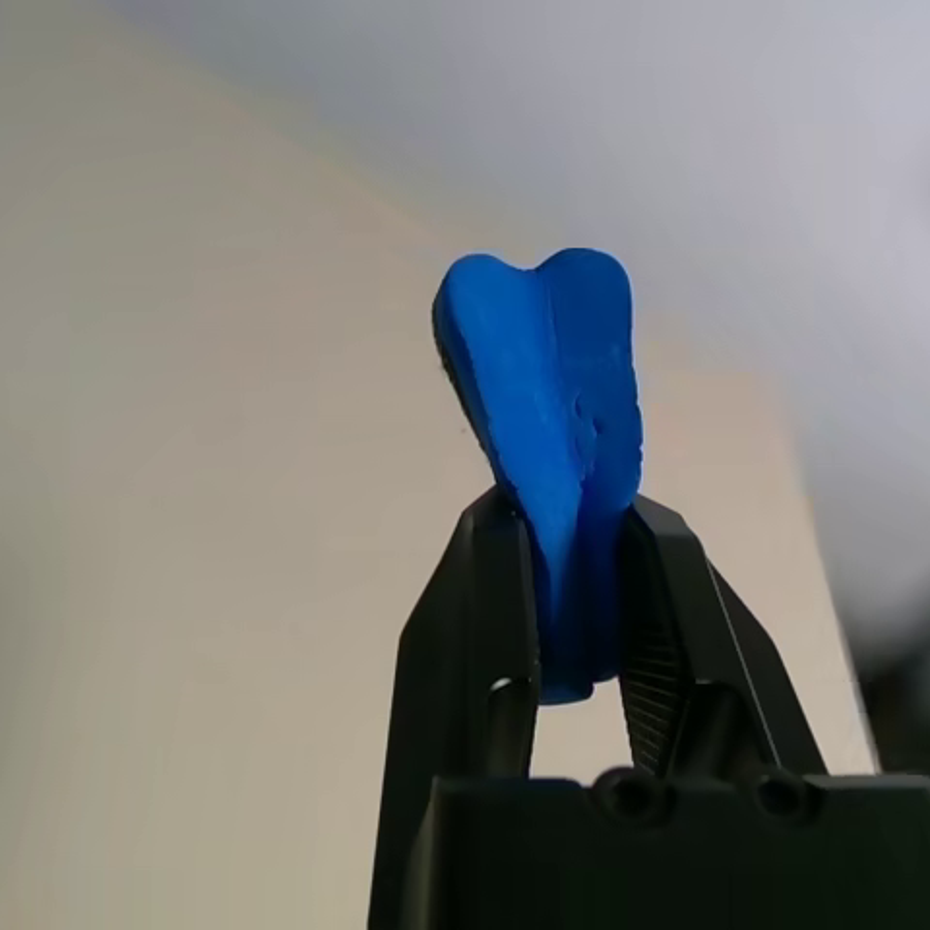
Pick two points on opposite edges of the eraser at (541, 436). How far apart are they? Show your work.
True size ~ 7.0 cm
Edge pixels: (530, 270), (560, 703)
Apparent size = sqrt((560 - 530)**2 + (703 - 270)**2) = 434 px
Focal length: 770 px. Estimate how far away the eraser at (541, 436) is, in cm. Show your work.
Depth = focal length * true size / apparent size = 770 * 7.0 / 434 = 12.4 cm
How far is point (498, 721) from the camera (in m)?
0.083
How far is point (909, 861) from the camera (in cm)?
6.1
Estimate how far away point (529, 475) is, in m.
0.119
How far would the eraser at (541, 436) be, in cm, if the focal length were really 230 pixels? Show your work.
Depth = focal length * true size / apparent size = 230 * 7.0 / 434 = 3.7 cm
